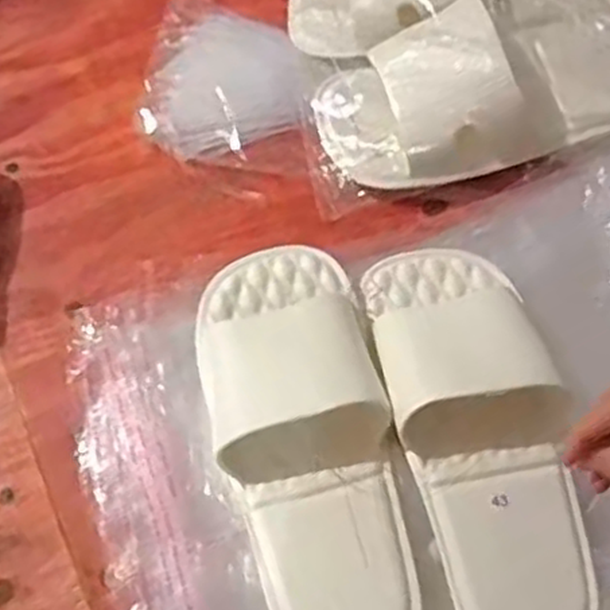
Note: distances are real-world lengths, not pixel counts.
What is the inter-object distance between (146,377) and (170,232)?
12.7 cm

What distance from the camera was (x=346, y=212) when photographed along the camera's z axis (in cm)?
60.8

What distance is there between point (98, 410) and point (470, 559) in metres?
0.261

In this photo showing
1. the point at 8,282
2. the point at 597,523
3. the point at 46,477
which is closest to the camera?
the point at 597,523

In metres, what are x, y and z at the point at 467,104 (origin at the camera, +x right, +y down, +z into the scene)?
(0.116, -0.138, 0.579)

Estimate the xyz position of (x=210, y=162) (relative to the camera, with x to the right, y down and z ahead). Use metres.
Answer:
(-0.070, -0.105, 0.629)

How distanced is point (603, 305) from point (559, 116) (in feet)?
0.507

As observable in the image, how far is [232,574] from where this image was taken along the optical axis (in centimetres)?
47.7

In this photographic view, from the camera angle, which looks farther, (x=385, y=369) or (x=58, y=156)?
(x=58, y=156)

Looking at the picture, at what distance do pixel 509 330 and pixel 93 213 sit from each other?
32.6cm

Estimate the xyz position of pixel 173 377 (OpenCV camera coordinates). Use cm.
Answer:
(-8.8, 5.0, 53.8)

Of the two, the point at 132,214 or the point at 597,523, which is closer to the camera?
the point at 597,523

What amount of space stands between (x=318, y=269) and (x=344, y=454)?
0.426ft

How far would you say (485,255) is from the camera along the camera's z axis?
56.1 centimetres

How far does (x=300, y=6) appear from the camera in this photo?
669 millimetres

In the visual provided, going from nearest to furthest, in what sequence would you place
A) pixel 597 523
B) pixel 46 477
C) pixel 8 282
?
1. pixel 597 523
2. pixel 46 477
3. pixel 8 282

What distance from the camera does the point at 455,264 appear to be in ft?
1.839

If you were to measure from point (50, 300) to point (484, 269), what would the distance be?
313 millimetres

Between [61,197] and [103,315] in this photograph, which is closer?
[103,315]

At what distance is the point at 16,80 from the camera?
2.246 feet

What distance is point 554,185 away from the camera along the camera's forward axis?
1.864 ft

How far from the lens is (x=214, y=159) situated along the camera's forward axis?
0.628 meters

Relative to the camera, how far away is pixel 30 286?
60.5 centimetres
